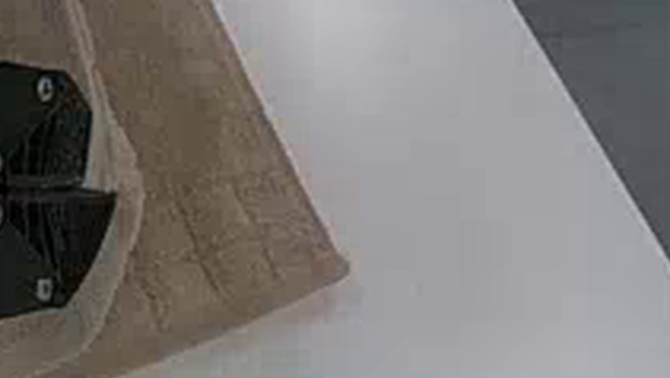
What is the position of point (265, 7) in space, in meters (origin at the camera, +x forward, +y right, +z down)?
(0.392, -0.040, -0.103)

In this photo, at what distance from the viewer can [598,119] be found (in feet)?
5.29

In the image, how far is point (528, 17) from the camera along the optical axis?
5.616 feet

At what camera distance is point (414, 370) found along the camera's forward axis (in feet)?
1.03

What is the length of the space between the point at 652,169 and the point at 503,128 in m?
1.34

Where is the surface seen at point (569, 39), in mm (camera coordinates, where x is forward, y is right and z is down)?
(1719, 590, -376)

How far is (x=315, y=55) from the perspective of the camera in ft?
1.27

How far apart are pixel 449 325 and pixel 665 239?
134.2cm

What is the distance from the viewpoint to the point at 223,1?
1.262ft

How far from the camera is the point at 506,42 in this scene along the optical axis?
436 mm

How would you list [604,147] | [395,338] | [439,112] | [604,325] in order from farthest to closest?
[604,147]
[439,112]
[604,325]
[395,338]

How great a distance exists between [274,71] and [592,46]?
1.55 metres

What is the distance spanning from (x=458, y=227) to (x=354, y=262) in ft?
0.21

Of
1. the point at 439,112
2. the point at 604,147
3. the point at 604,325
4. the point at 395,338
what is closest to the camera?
the point at 395,338

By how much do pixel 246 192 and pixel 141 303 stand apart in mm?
73

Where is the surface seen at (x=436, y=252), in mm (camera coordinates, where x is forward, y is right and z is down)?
(348, 51, 32)

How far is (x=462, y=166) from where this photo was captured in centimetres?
37.9

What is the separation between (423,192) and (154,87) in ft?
0.48

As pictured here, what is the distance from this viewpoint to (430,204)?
1.184 feet

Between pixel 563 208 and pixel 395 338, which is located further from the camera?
pixel 563 208

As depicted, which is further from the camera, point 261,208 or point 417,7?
point 417,7

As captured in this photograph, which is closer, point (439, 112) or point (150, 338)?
point (150, 338)

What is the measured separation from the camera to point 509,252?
36.2cm
